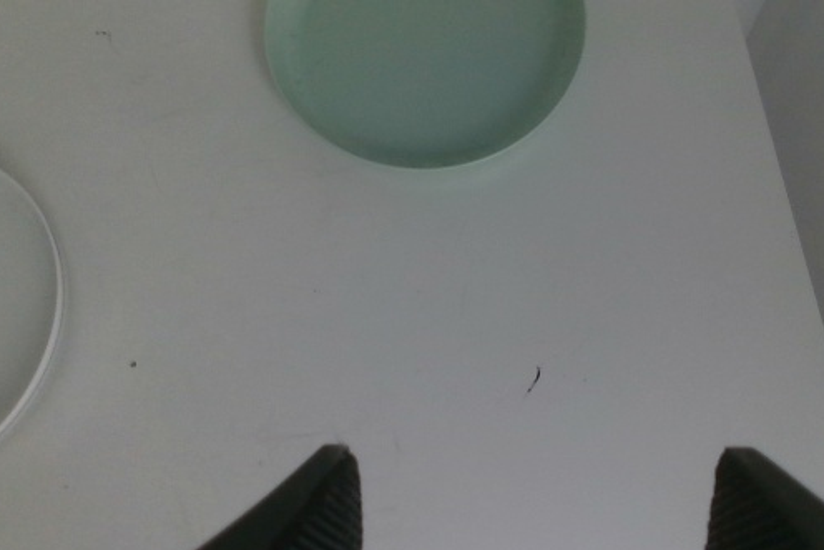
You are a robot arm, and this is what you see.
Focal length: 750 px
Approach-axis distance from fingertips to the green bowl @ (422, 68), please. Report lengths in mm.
376 mm more.
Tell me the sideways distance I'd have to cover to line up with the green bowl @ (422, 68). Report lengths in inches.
Maybe 2.0 in left.
